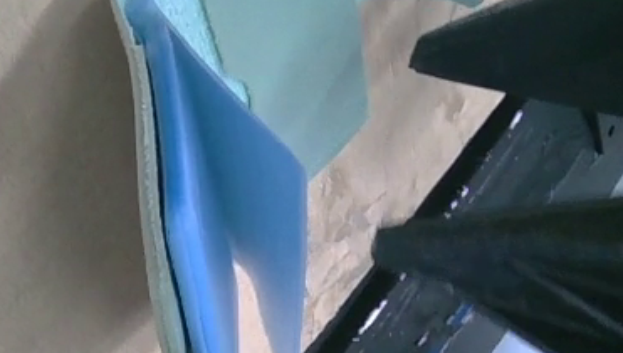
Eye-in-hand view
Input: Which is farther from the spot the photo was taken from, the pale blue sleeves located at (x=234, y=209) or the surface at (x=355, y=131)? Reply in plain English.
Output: The surface at (x=355, y=131) is the farther one.
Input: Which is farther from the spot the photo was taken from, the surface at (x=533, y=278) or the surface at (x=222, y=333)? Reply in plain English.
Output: The surface at (x=533, y=278) is the farther one.
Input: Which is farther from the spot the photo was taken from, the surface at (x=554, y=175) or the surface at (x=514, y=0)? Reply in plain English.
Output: The surface at (x=554, y=175) is the farther one.
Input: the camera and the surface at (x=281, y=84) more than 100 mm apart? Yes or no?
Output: Yes
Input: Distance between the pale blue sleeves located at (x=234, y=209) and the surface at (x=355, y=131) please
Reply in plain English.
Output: They're about 108 mm apart.
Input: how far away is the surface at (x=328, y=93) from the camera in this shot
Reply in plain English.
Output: 244 mm.
